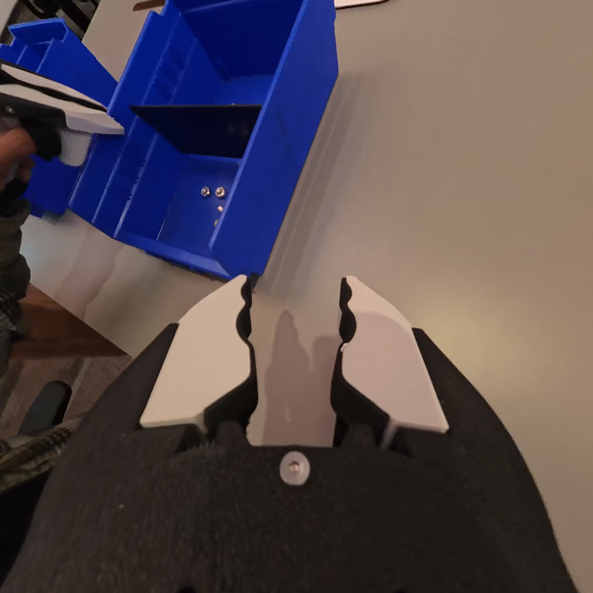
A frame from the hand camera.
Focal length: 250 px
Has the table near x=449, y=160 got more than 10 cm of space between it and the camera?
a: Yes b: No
a
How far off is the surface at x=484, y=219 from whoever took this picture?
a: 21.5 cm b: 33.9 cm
a
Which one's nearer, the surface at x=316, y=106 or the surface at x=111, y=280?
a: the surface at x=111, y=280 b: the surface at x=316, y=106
b
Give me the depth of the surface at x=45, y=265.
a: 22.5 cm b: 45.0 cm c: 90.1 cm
b
